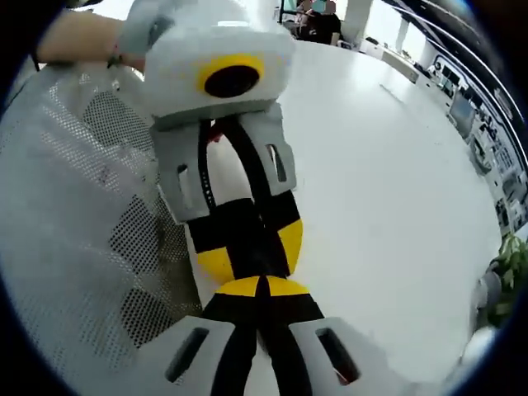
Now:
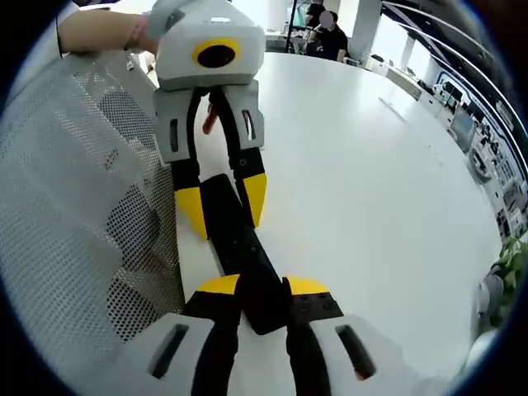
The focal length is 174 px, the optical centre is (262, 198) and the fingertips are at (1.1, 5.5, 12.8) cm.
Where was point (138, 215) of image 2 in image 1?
[143, 225]
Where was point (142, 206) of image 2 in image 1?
[146, 216]
